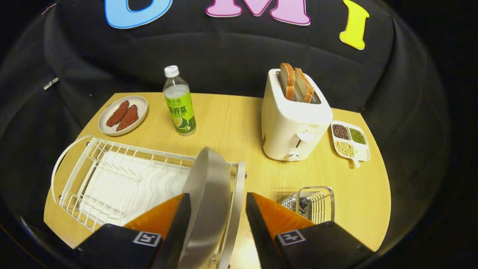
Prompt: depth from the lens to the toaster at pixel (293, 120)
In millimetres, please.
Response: Approximately 253 millimetres.

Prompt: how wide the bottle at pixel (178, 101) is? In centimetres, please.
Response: Approximately 5.5 centimetres.

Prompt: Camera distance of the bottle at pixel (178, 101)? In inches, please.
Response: Approximately 12.8 inches.

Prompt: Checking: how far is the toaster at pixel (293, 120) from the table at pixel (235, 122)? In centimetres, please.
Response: Approximately 22.2 centimetres.

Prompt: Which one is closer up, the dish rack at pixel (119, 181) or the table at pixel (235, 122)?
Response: The dish rack.

